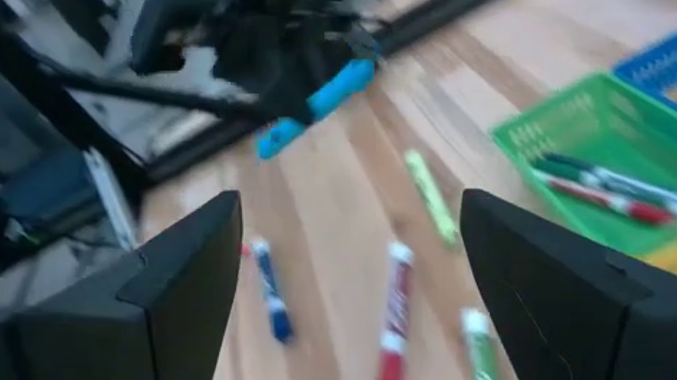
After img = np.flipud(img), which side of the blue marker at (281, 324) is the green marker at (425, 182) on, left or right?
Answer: right
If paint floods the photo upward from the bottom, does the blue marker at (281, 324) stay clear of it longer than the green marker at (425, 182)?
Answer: no
